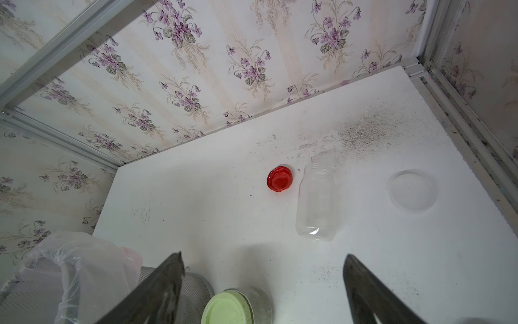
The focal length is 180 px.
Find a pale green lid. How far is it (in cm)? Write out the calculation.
Pixel: (227, 308)
Edges: (205, 306), (249, 306)
Apparent size = 249 - 205 = 44 px
Actual size ~ 7.0 cm
Depth = focal length * actual size / apparent size = 180 * 7.0 / 44 = 28.6 cm
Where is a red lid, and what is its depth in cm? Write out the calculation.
Pixel: (279, 180)
Edges: (267, 185), (291, 173)
Apparent size = sqrt((291 - 267)**2 + (185 - 173)**2) = 27 px
Actual size ~ 6.6 cm
Depth = focal length * actual size / apparent size = 180 * 6.6 / 27 = 44.0 cm
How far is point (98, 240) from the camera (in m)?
0.26
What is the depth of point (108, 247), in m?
0.26
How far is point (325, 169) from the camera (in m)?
0.42
